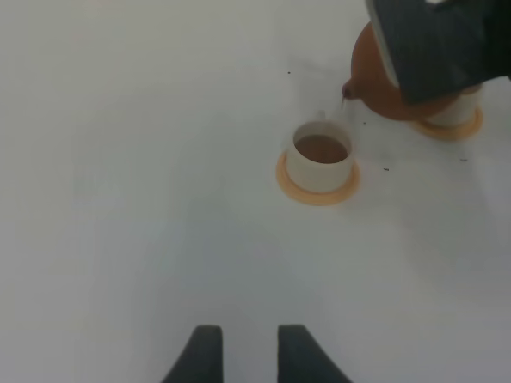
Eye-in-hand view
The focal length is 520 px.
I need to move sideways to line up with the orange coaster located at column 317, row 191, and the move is 5.6 cm to the right.
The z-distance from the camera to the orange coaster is 39.1 cm.
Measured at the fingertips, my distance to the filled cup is 28.4 cm.
